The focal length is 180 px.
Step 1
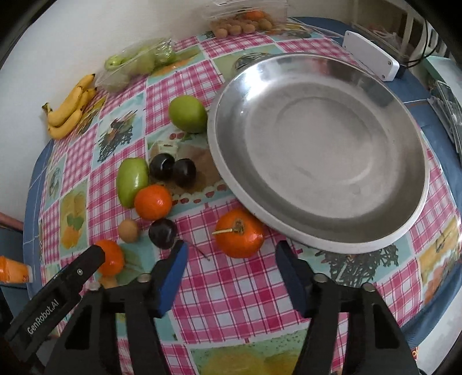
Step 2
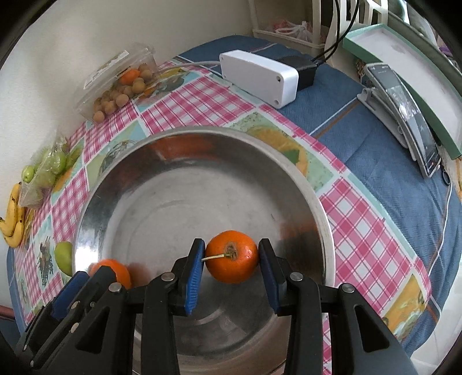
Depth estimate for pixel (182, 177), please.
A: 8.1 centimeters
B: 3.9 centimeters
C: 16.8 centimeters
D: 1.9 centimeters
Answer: C
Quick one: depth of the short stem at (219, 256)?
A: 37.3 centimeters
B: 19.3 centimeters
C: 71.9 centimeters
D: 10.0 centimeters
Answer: D
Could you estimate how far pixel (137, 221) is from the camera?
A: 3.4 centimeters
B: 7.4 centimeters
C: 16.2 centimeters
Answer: C
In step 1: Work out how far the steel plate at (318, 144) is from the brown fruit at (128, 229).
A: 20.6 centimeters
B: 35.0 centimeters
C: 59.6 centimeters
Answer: A
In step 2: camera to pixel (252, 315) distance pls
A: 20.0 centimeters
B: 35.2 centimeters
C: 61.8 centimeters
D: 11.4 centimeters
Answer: D
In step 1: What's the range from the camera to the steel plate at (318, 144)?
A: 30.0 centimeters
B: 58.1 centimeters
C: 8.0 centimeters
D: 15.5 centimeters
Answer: D
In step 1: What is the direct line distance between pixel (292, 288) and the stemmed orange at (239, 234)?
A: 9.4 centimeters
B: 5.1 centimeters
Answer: B
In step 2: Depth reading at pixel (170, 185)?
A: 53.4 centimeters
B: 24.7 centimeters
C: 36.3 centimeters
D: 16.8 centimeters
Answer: D
